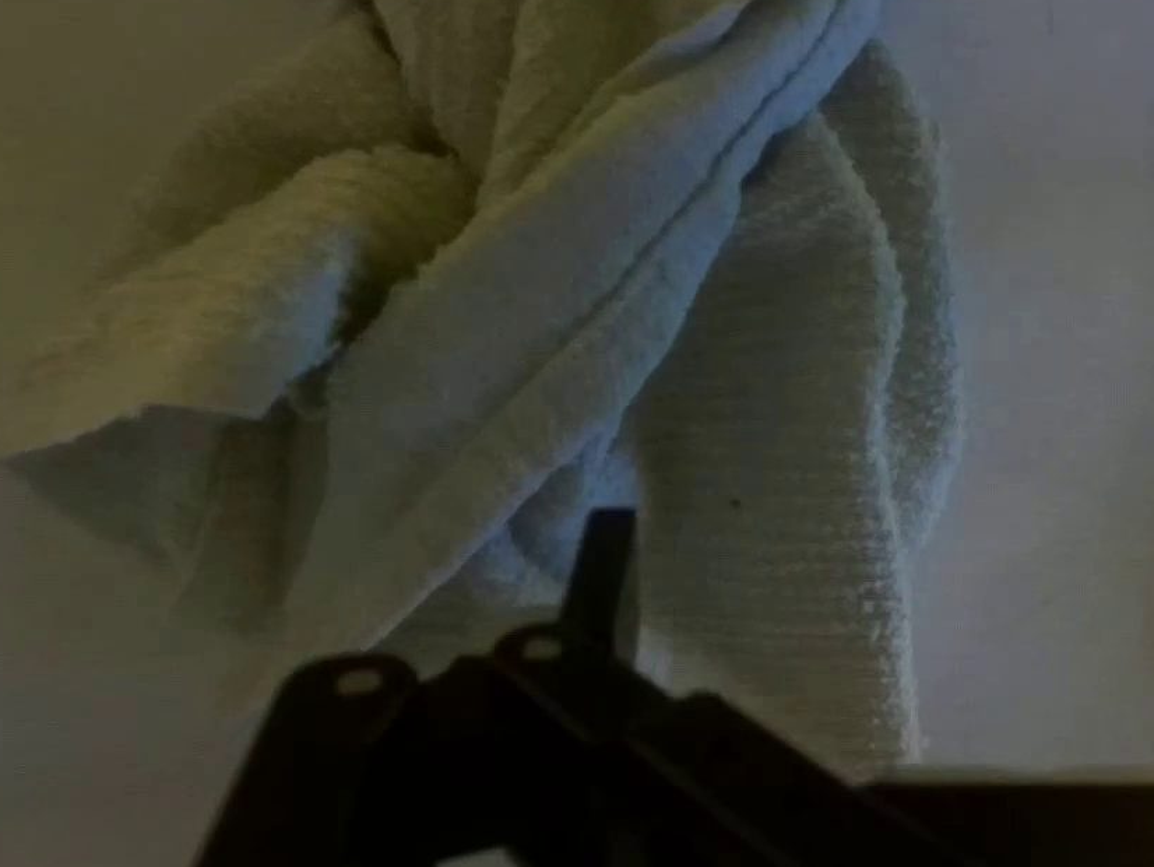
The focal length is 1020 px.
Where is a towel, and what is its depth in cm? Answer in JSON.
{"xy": [528, 280], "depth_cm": 18.3}
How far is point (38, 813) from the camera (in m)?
0.21
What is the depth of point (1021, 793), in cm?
9.5
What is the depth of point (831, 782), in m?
0.09
